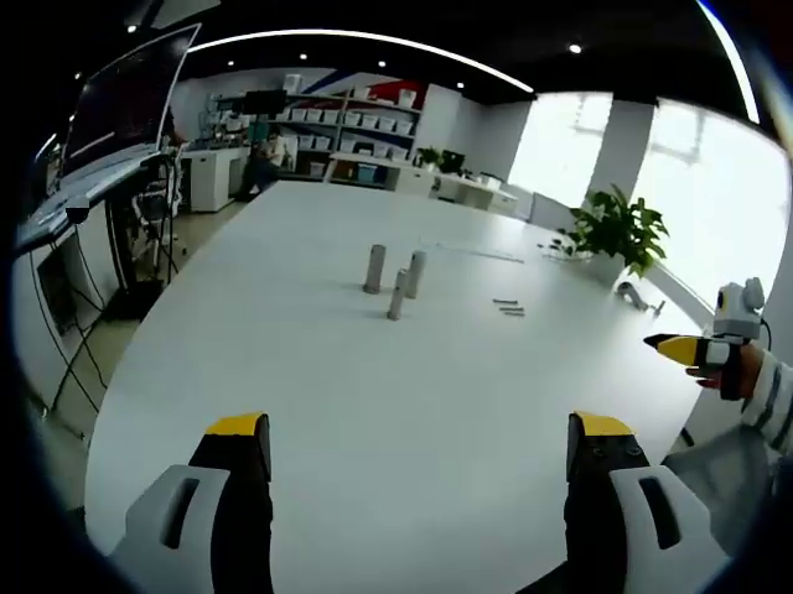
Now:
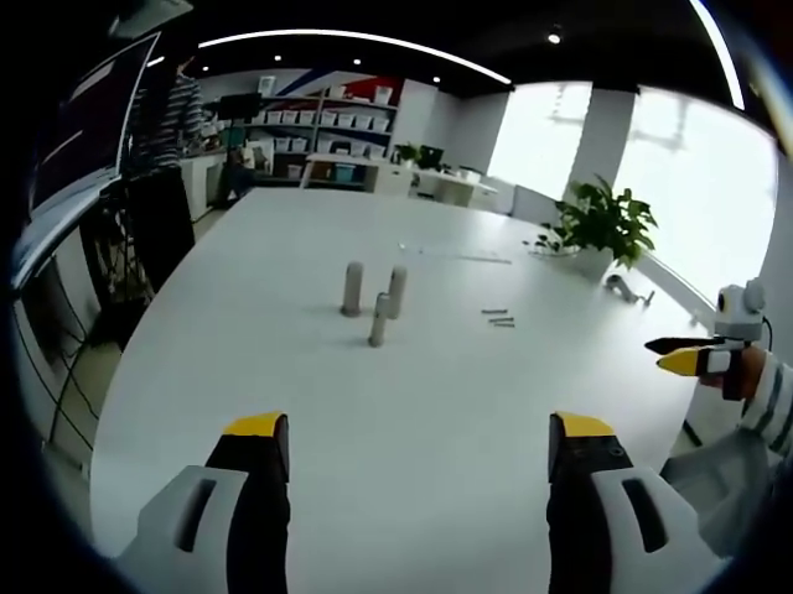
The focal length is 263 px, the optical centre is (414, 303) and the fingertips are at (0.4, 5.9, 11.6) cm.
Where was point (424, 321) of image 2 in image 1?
[439, 303]
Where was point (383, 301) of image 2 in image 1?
[403, 276]
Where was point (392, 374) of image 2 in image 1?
[407, 345]
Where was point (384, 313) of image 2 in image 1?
[403, 289]
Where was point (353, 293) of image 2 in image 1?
[376, 272]
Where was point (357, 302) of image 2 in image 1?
[378, 281]
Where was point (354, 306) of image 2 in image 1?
[376, 284]
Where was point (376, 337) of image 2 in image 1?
[394, 312]
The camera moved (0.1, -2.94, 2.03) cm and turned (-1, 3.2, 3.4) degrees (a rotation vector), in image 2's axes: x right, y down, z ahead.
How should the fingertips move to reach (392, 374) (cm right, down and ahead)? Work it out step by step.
In image 1: (407, 345)
Lens distortion: small
Without the rotation = (407, 345) rotated by (1, -3.2, -3.4) degrees = (395, 341)
Shift in y = 341 - 374 = -33 px
Pixels from centre = 341 - 303 = 38 px
Depth = (focal length × move down - pixels from centre × move ahead) / shift = (263 × (-2.94) - 38 × 2.03) / (-33) = (-773.22 - 77.14) / (-33) = -850.36 / (-33) = 25.8 cm
Right of the camera ≈ -2.3 cm
Down from the camera ≈ 7.2 cm
Offset = (right, down, depth) - fingertips = (-2.3, 7.2, 25.8) - (0.4, 5.9, 11.6) = (-2.7, 1.3, 14.2) cm
If I closed now, would that point be between the fingertips? no
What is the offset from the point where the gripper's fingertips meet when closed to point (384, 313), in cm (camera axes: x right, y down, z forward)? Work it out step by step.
In image 1: (403, 289)
Lens distortion: small
Without the rotation = (403, 289) rotated by (1, -3.2, -3.4) degrees = (387, 285)
Shift in y = 285 - 313 = -28 px
Pixels from centre = 285 - 303 = -18 px
Depth = (focal length × move down - pixels from centre × move ahead) / shift = (263 × (-2.94) - (-18) × 2.03) / (-28) = (-773.22 - (-36.54)) / (-28) = -736.68 / (-28) = 26.3 cm
Right of the camera = (x - centre x) × depth / focal length = (384 - 414) × 26.3 / 263 = -3.0 cm
Down from the camera = (y - centre y) × depth / focal length = (313 - 303) × 26.3 / 263 = 1.0 cm
Offset = (right, down, depth) - fingertips = (-3.0, 1.0, 26.3) - (0.4, 5.9, 11.6) = (-3.4, -4.9, 14.7) cm
If I closed now, would that point be between the fingertips? no
